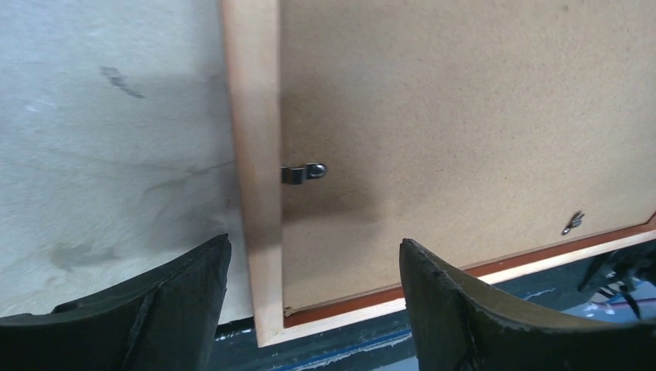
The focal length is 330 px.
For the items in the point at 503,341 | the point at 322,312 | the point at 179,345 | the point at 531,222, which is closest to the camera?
the point at 503,341

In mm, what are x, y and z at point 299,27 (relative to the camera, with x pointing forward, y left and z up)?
(102, 10, 50)

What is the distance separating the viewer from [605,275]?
351 mm

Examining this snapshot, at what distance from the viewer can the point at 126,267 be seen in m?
0.14

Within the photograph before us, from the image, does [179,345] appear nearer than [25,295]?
Yes

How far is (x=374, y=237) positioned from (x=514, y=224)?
103 millimetres

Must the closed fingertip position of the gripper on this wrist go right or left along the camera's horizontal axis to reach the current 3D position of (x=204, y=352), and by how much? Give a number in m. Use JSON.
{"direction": "left", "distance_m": 0.037}

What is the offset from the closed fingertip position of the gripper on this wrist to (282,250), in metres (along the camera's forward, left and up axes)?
(0.004, 0.015, -0.004)

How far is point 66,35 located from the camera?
8.8cm

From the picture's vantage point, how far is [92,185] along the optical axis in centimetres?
11.6

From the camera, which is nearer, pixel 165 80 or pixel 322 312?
pixel 165 80

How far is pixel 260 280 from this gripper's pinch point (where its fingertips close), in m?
0.03

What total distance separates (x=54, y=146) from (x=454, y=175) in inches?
6.32

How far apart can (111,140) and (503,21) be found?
0.14 m

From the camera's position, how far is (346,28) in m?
0.11

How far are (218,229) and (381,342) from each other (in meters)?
0.19

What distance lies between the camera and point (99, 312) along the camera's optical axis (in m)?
0.07

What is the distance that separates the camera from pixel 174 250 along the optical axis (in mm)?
145

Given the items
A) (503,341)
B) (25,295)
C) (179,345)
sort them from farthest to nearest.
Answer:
(25,295), (179,345), (503,341)

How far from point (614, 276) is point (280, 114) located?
42.5 centimetres

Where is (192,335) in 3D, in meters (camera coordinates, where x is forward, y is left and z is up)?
(0.104, 0.044, -0.046)

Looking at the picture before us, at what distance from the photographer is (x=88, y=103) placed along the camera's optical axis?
100 mm

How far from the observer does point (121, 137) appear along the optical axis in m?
0.11

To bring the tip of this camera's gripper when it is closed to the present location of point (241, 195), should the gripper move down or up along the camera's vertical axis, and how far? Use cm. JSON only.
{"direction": "up", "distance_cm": 2.2}

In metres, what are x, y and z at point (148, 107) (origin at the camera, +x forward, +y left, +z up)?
(0.106, 0.060, 0.026)

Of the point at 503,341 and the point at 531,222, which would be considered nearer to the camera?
the point at 503,341

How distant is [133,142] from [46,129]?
2.3 centimetres
